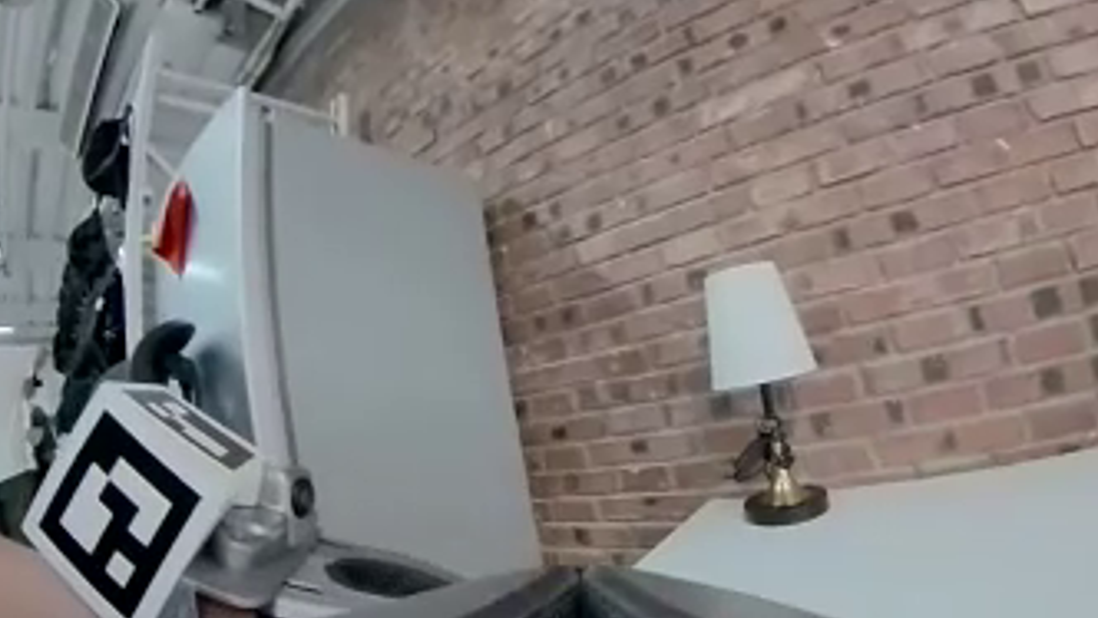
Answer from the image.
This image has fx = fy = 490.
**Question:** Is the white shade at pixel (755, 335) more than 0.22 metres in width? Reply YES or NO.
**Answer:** NO

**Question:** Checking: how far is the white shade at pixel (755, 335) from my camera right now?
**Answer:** 0.70 metres

